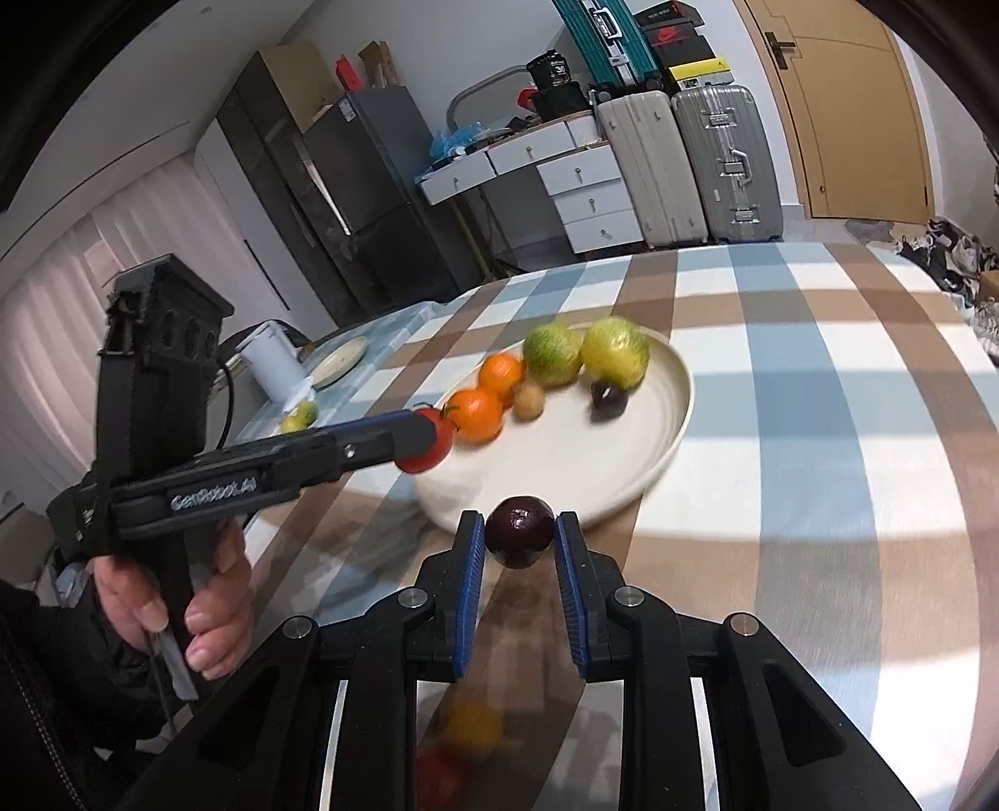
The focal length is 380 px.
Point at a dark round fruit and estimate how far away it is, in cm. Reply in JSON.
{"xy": [520, 531], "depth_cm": 11.0}
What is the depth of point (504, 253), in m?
2.132
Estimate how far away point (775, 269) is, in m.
0.303
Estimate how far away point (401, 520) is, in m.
0.257
